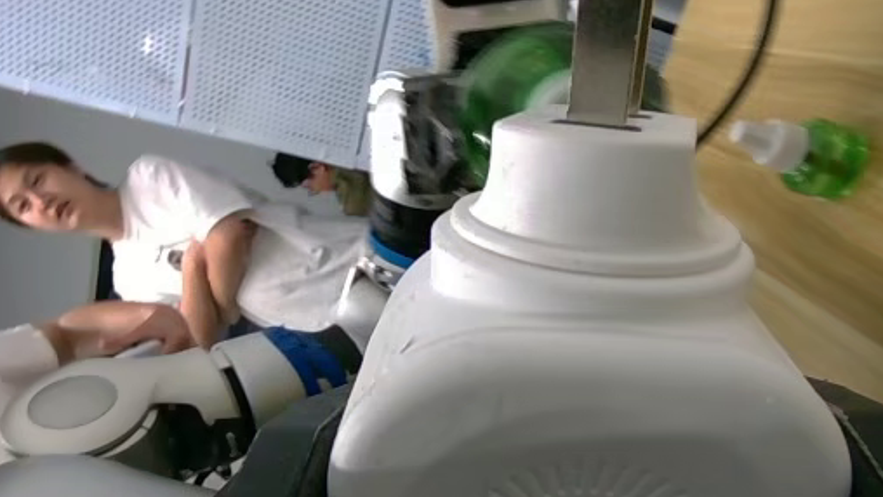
Estimate the bottle at (821, 157)'s real width, not how big it looks in the image. (in centimetres)
Approx. 4.1 centimeters
Ignore everything else; how wide is the white cap at (777, 145)? (in centimetres)
Approx. 2.6 centimeters
What is the length of the white cap at (777, 145) at its widest or tallest, whichever is longer? (in centimetres)
Approx. 3.9 centimeters
How far off is the white cap at (777, 145) from the bottle at (821, 157)? (in centimetres)
Approx. 3.4 centimeters
